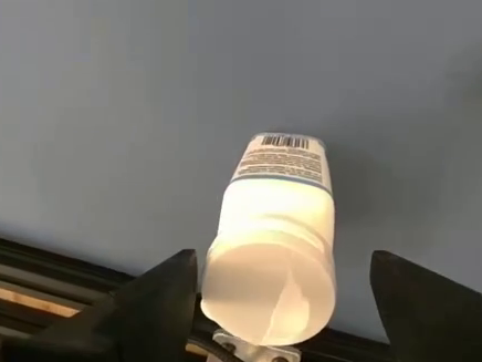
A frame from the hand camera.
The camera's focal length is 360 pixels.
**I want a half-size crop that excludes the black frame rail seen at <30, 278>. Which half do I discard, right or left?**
left

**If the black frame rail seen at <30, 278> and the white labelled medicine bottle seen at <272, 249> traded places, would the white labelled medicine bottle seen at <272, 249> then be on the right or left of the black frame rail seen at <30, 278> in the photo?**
left

